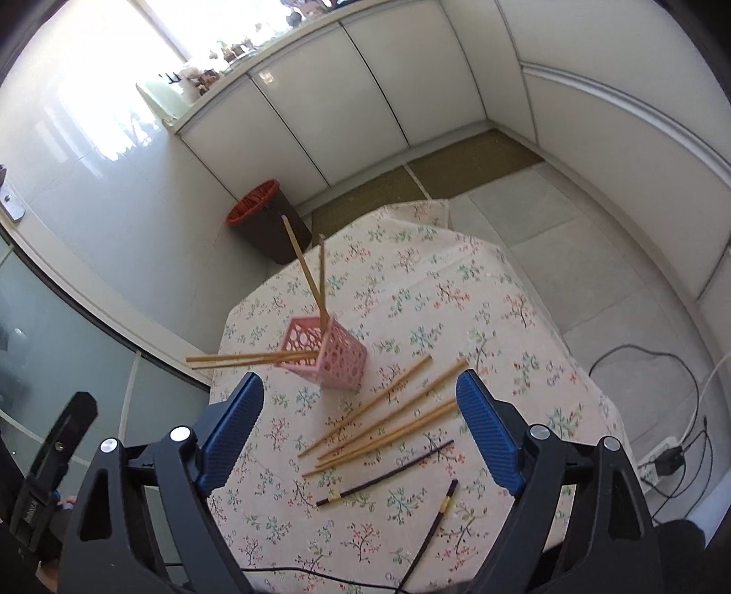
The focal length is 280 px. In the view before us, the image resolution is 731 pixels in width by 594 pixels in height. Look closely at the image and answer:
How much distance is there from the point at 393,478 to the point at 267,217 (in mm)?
950

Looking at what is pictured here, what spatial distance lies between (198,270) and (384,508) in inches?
33.92

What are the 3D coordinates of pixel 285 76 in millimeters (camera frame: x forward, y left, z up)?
(786, 286, 859)

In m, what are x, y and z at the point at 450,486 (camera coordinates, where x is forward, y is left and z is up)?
(0.251, -0.099, -0.204)

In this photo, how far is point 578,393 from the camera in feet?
0.77

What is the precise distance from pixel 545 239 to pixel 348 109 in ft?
2.85

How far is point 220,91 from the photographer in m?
0.77

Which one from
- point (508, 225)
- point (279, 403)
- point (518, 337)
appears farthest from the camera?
point (508, 225)

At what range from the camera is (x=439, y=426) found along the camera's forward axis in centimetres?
30.3

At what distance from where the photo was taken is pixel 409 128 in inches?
40.61

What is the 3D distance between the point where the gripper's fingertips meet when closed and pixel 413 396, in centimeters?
23.2

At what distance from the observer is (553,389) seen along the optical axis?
10.07 inches

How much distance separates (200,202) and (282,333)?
763 millimetres

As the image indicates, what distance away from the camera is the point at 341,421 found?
0.36 meters

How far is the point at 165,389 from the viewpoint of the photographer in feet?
1.52

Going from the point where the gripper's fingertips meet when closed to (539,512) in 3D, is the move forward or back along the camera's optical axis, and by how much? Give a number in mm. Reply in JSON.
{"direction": "back", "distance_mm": 89}

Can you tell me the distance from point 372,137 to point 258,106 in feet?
1.64

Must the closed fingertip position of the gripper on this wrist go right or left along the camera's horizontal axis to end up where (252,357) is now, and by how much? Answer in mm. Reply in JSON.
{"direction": "left", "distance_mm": 134}

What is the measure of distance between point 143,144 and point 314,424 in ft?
3.53

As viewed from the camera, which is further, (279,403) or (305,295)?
(305,295)

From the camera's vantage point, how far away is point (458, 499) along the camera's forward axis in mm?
241

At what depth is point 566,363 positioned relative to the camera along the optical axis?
0.863ft

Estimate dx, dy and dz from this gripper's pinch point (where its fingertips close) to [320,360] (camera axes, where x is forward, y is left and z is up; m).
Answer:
(0.187, 0.048, -0.030)

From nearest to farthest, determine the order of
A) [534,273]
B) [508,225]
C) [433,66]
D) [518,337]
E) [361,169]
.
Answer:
[518,337] → [534,273] → [508,225] → [433,66] → [361,169]

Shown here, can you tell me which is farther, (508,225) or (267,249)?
(267,249)

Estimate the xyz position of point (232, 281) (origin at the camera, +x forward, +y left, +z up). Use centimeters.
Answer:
(97.3, 47.7, 7.8)

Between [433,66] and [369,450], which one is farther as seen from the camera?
[433,66]
